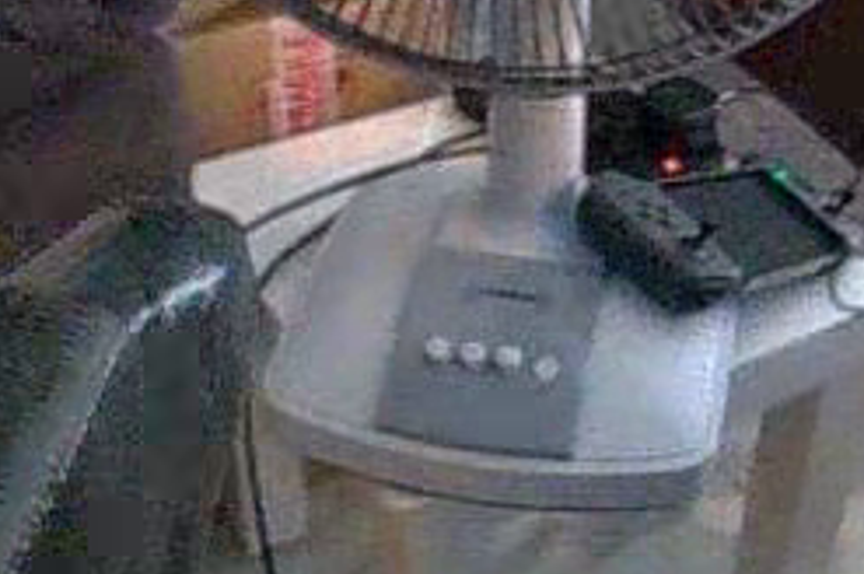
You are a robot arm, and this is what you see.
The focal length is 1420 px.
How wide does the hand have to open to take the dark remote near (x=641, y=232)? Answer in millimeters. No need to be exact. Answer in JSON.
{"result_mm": 47}
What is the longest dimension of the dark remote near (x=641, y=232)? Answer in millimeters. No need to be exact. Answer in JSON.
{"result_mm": 92}
